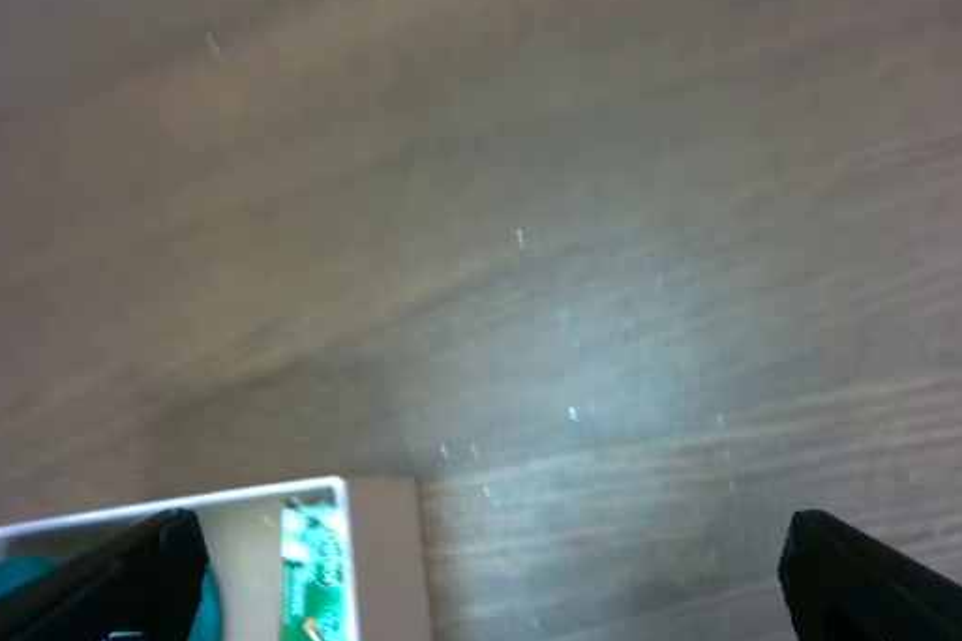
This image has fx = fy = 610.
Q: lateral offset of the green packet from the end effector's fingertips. 93mm left.
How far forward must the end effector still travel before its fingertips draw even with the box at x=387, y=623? Approx. 115mm.
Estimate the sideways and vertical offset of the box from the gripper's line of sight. The move is 43mm left and 160mm down.
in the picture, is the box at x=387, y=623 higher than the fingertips No.
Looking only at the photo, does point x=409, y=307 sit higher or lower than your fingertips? Point x=409, y=307 is higher in the photo.
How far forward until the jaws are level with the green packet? 176mm along the approach axis.
